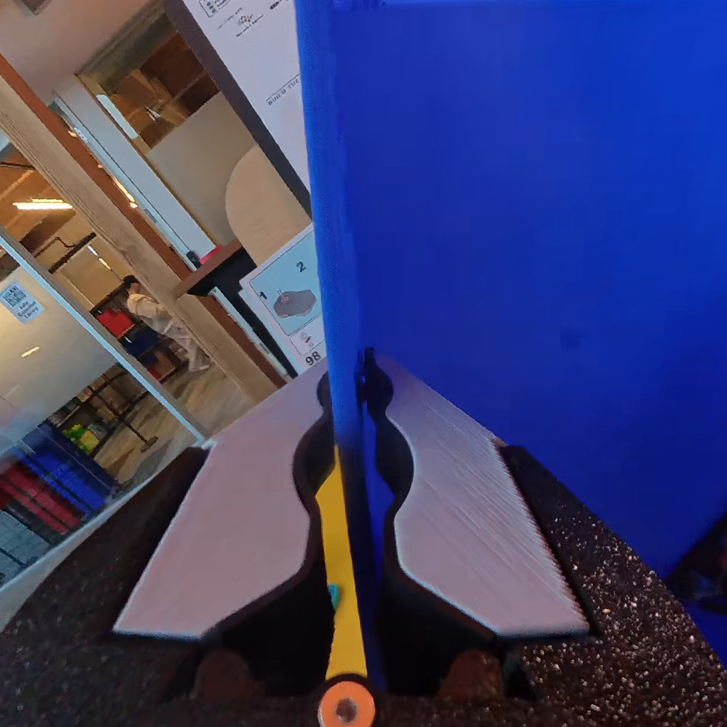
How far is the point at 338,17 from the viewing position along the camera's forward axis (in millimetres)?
190

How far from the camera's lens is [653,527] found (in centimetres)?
21.7

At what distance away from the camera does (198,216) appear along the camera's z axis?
11.892 ft

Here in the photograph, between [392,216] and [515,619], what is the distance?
0.527ft

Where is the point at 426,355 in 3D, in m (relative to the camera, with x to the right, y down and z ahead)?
(0.026, -0.002, 0.200)

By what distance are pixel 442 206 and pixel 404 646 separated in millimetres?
165

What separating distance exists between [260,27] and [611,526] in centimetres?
47.6

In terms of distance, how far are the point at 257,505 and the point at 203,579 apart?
16 millimetres

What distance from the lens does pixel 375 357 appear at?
0.129m

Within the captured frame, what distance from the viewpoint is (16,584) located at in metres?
4.179

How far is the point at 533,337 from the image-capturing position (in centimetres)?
20.5

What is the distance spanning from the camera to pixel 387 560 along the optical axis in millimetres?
72

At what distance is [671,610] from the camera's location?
0.211ft

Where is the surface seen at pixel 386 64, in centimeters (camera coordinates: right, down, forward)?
(0.9, -11.0, 19.1)

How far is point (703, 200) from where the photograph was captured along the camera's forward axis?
0.209 metres

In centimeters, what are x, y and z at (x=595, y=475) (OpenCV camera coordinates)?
(10.3, 5.1, 21.2)
